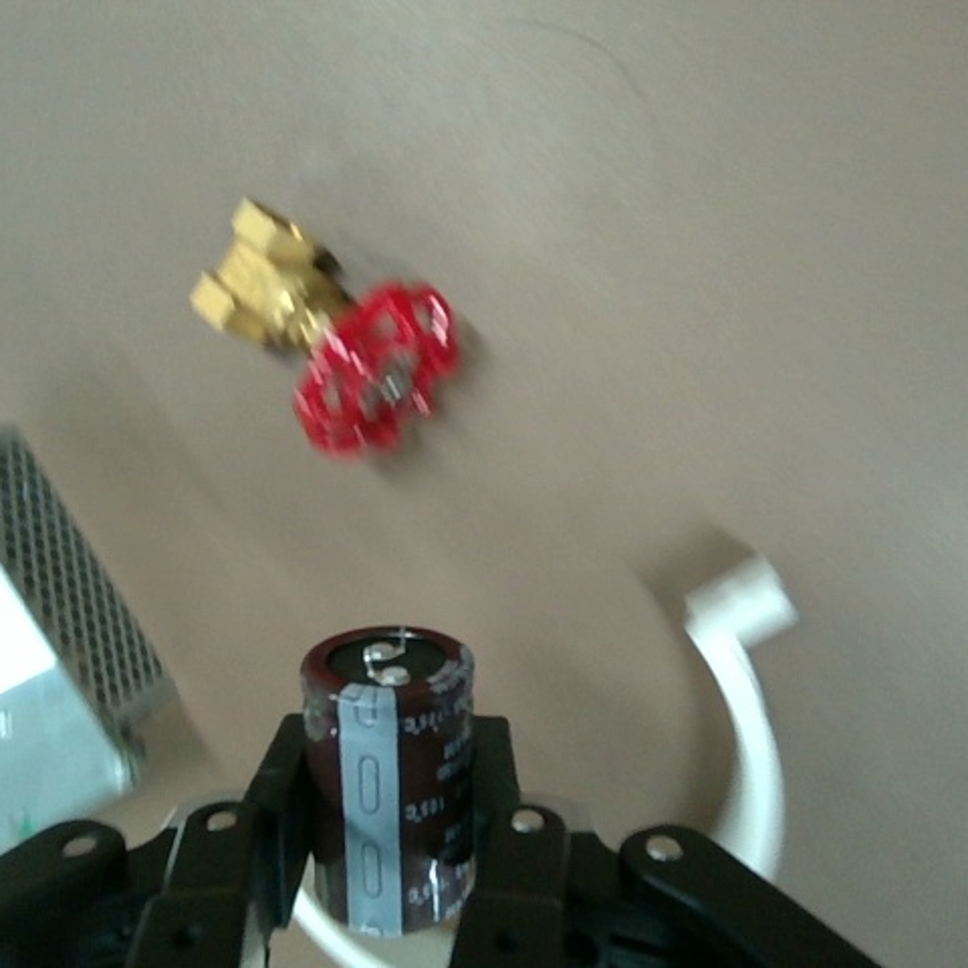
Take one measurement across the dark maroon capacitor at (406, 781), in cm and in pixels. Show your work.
Actual span ≈ 2.6 cm
Opposite edges: (316, 784), (472, 779)
Apparent span = √((472 - 316)² + (784 - 779)²) = 156 px
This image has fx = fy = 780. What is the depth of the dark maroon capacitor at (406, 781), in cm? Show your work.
Depth = focal length · actual span / apparent span = 780 · 2.6 / 156 = 13.0 cm
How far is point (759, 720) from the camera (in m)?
0.214
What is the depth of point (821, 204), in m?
0.198
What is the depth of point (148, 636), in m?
0.269
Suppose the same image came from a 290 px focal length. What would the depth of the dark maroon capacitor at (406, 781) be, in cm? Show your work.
Depth = focal length · actual span / apparent span = 290 · 2.6 / 156 = 4.8 cm
